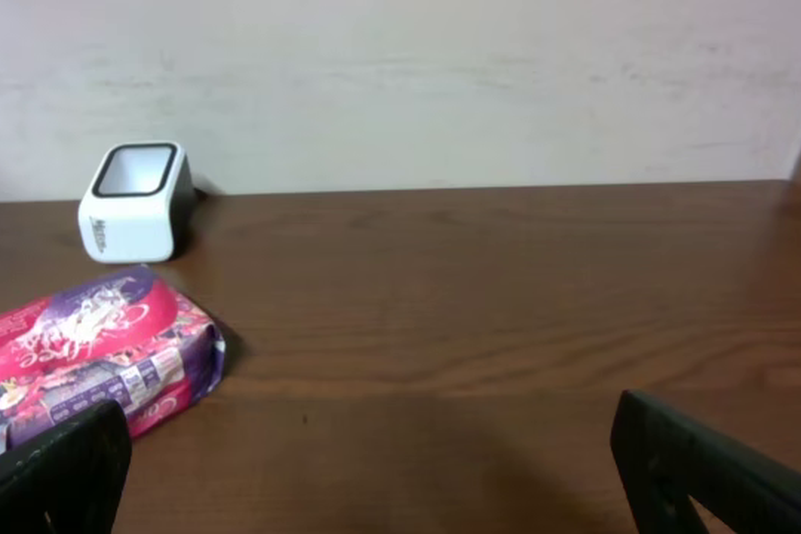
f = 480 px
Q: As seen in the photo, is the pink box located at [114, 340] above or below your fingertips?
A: Above
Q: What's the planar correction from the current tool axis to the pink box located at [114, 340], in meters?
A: Left 0.149 meters, then down 0.089 meters
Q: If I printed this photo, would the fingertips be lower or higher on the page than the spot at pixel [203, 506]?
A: Higher
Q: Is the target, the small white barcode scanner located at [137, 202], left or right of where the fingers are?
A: Left
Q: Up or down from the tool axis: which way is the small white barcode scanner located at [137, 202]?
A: Down
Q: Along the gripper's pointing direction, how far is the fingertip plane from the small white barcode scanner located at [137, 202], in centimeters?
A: 35.4 centimeters
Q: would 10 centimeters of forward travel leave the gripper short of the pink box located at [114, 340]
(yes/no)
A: Yes
